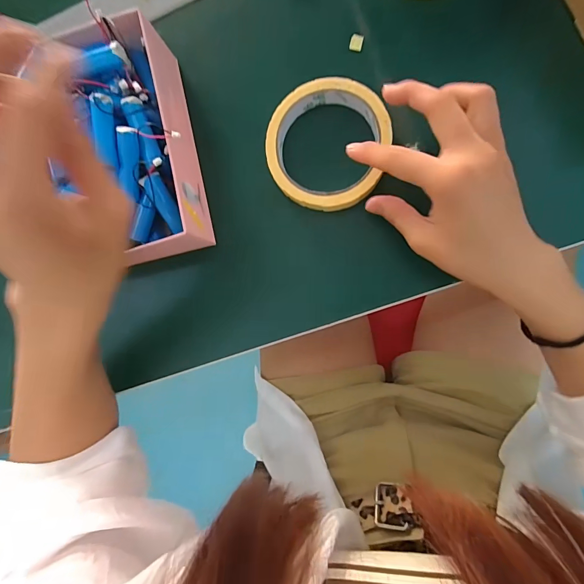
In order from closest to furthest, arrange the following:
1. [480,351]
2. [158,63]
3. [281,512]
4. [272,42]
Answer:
[281,512], [158,63], [272,42], [480,351]

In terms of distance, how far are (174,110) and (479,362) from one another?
0.403m

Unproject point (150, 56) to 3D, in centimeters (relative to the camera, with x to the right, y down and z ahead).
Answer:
(-9.8, -16.3, 24.6)

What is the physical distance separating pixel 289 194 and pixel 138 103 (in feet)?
0.406

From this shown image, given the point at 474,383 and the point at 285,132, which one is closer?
the point at 285,132

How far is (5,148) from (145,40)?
165 mm

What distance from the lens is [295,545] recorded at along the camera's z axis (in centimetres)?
20.8

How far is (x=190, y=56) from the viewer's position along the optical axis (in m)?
0.290

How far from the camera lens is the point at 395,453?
14.18 inches

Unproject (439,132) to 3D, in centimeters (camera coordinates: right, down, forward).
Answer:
(9.1, -9.8, 21.9)

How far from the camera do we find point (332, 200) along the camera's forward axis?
0.268 m

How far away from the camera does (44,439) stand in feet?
0.863

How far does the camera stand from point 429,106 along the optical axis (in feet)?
0.716

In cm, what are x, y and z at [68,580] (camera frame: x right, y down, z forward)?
(-13.0, 16.8, 20.8)

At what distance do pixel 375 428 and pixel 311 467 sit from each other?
0.080 metres

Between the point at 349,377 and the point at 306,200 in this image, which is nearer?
the point at 306,200

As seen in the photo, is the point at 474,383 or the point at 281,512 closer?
the point at 281,512

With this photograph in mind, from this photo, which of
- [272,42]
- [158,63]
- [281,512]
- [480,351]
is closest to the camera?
[281,512]

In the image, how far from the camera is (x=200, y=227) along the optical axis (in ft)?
0.883

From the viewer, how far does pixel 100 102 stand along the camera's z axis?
0.790ft

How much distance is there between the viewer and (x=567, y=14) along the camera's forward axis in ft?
0.841

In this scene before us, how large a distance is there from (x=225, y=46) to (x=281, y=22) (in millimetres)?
49

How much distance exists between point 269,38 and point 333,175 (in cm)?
12.1
